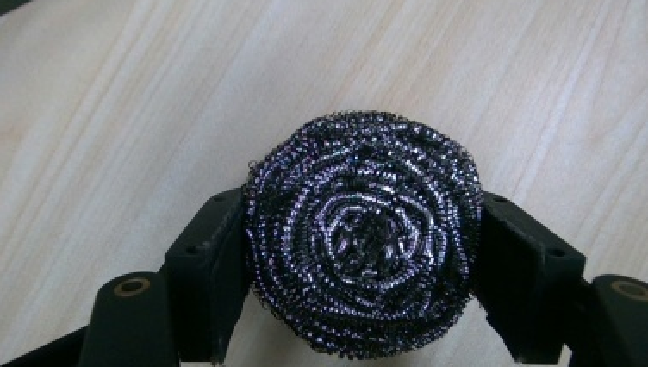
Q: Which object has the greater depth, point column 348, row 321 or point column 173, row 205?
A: Looks like point column 173, row 205.
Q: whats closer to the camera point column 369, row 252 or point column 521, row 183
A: Pretty sure it's point column 369, row 252.
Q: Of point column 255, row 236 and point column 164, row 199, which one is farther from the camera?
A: Point column 164, row 199 sits farther back.
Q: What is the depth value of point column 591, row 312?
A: It's about 64 mm away.
